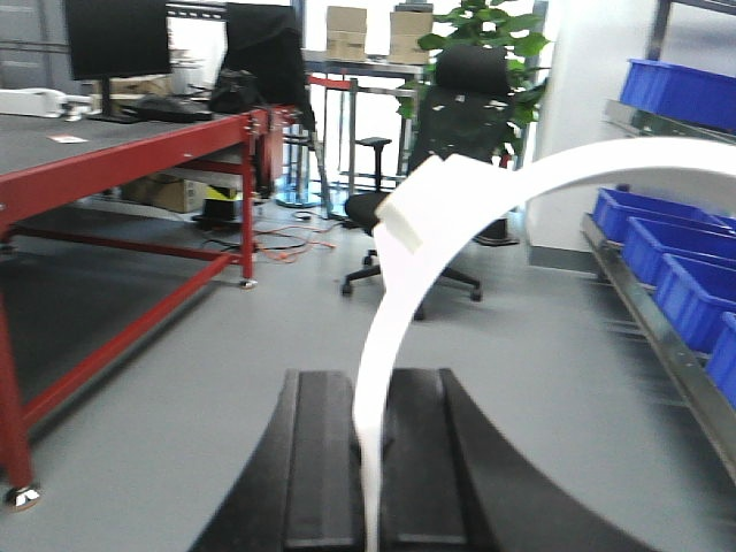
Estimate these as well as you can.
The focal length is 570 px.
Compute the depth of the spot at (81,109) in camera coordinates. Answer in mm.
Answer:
2140 mm
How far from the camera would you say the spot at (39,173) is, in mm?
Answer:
1356 mm
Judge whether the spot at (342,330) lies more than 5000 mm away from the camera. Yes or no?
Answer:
no
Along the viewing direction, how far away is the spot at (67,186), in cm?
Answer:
145.3 cm
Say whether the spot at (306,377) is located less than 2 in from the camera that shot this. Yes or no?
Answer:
no
